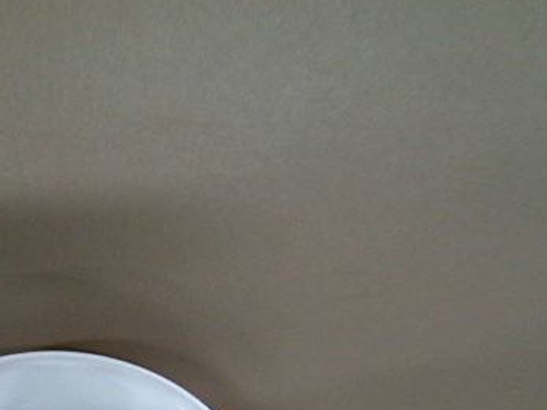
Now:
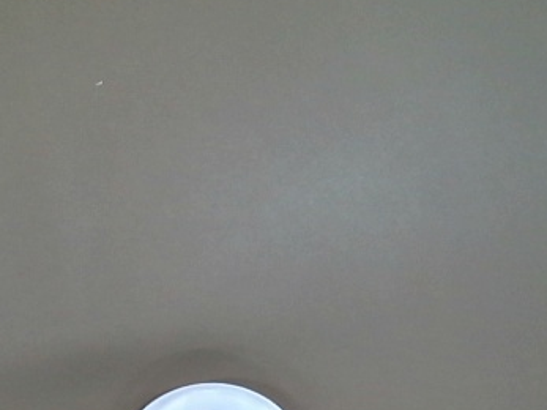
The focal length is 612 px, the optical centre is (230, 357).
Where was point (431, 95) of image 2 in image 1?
out of view
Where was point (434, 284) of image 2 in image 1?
[545, 184]
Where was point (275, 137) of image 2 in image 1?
out of view
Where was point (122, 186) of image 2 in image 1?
out of view
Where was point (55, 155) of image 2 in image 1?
out of view
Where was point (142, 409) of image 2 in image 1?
out of view
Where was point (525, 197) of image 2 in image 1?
out of view
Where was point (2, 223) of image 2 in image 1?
out of view
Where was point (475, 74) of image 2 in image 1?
out of view
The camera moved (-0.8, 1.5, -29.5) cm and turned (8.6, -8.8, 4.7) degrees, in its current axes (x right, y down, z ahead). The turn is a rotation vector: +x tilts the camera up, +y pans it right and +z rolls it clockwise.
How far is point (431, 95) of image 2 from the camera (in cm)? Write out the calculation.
Same point in image 1: out of view, so can't triangulate
Estimated depth ≈ 52.5 cm
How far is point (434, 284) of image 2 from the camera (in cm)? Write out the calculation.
Same point in image 1: (545, 184)
Lens distortion: small
With the camera's turn undone = (545, 184) rotated by (-8.6, 8.8, -4.7) degrees = (648, 238)
Parallax in x = 648 - 434 = 214 px
Pixels from centre = 648 - 230 = 418 px
Depth = (focal length · move right - pixels from centre · move ahead) / parallax = (612 · (-0.8) - 418 · (-29.5)) / 214 = (-489.6 - (-12331)) / 214 = 11841.4 / 214 = 55.3 cm
